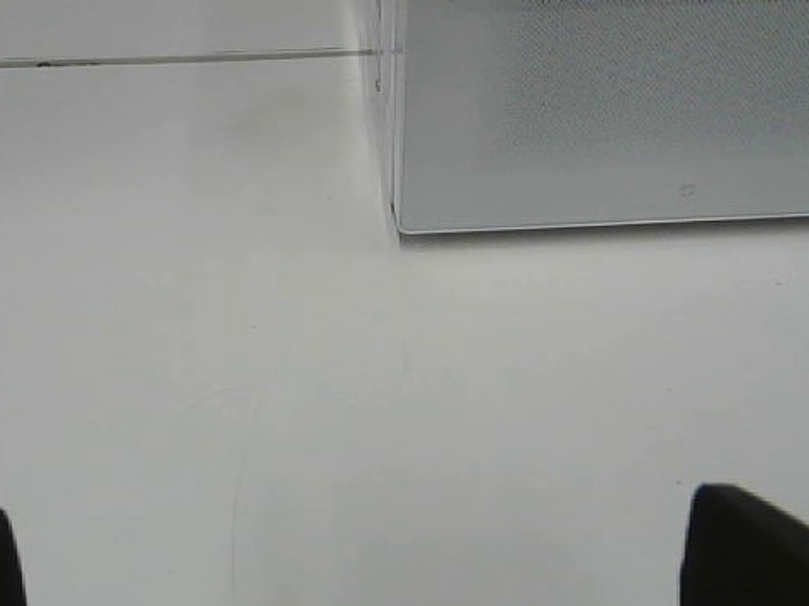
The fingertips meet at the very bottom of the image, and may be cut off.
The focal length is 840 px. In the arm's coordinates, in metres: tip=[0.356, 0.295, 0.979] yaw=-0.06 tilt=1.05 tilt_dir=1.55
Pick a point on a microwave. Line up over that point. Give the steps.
Microwave: at (648, 119)
Spot straight below the gripper: below the picture
Error right in the picture ~ 0.145 m
Error up in the picture ~ 0.319 m
Picture right, in the arm's axes = (cos(yaw), sin(yaw)) = (cos(-0.06), sin(-0.06)) = (0.998, -0.060)
Picture up, in the arm's axes = (-sin(yaw), cos(yaw)) = (0.060, 0.998)
Move = error right * picture right + error up * picture up = 0.145 * (0.998, -0.060) + 0.319 * (0.060, 0.998) = (0.164, 0.310) m
Target = tip + move = (0.356, 0.295) + (0.164, 0.310) = (0.520, 0.605) m
Length of the move = sqrt(0.164**2 + 0.310**2) = 0.351 m
Lined up before moving (within 0.02 m)? 0.351 >= 0.02, so no
